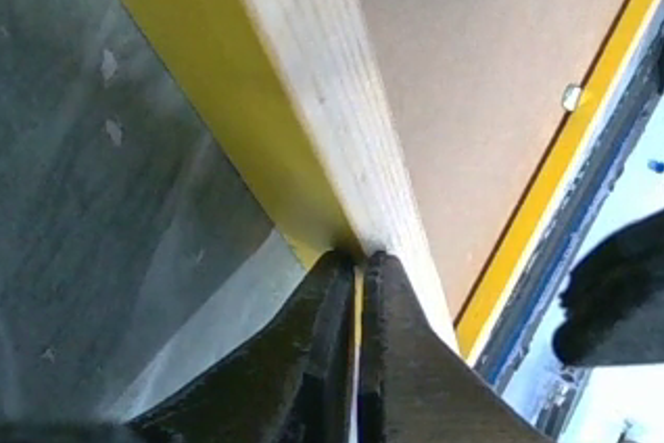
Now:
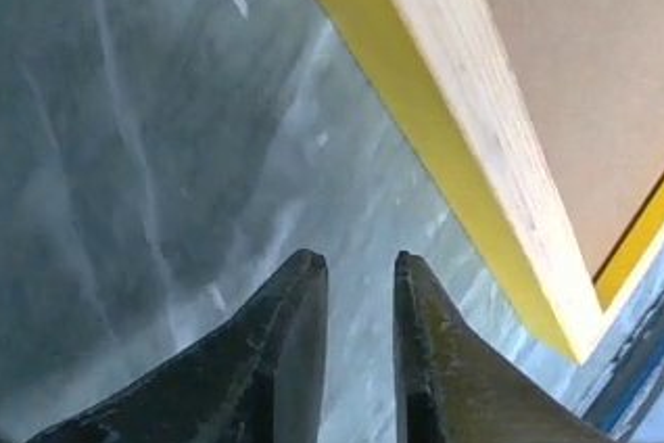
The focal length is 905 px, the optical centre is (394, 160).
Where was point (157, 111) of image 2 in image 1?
[18, 272]
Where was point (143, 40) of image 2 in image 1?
[1, 196]
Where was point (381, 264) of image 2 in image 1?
hidden
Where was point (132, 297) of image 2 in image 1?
out of view
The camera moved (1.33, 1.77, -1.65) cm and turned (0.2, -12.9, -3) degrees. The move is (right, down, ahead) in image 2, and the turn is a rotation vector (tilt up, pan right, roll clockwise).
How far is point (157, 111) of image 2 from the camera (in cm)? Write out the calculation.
In image 1: (18, 272)
Lens distortion: small
Without the rotation = (18, 272) rotated by (-0.2, 12.9, 3) degrees = (235, 255)
Shift in y = 255 - 111 = 144 px
Pixels from centre = 255 - 160 = 95 px
Depth = (focal length * move down - pixels from centre * move ahead) / shift = (905 * 1.77 - 95 * (-1.65)) / 144 = (1601.85 - (-156.75)) / 144 = 1758.6 / 144 = 12.2 cm
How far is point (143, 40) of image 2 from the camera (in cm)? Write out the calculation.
In image 1: (1, 196)
Lens distortion: small
Without the rotation = (1, 196) rotated by (-0.2, 12.9, 3) degrees = (224, 183)
Shift in y = 183 - 40 = 143 px
Pixels from centre = 183 - 160 = 23 px
Depth = (focal length * move down - pixels from centre * move ahead) / shift = (905 * 1.77 - 23 * (-1.65)) / 143 = (1601.85 - (-37.95)) / 143 = 1639.8 / 143 = 11.5 cm
